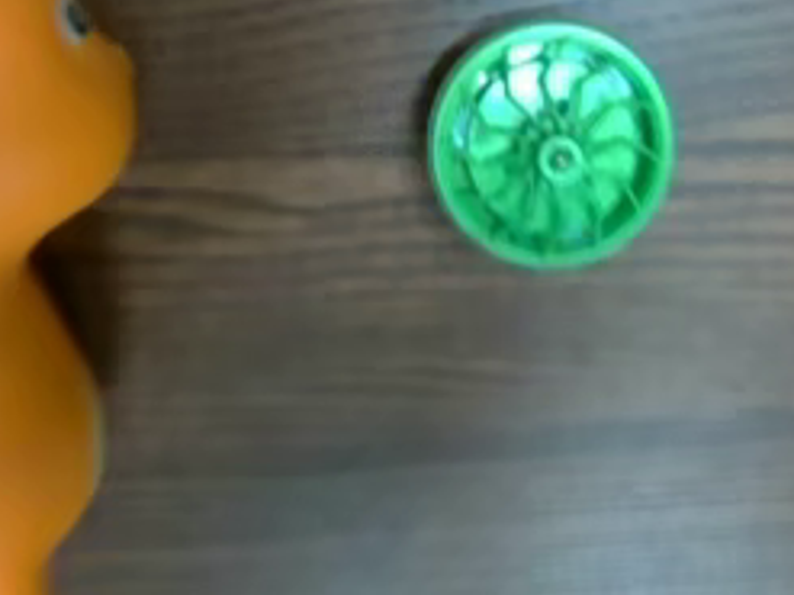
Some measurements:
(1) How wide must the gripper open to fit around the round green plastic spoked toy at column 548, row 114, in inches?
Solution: 2.0 inches
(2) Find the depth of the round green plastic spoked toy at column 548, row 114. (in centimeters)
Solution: 21.4 centimeters
